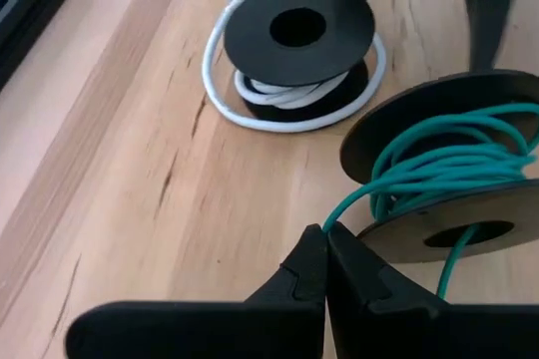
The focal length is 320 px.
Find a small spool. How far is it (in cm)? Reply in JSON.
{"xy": [306, 35], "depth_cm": 15.2}
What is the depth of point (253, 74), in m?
0.136
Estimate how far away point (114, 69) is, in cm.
19.0
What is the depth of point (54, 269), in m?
0.138
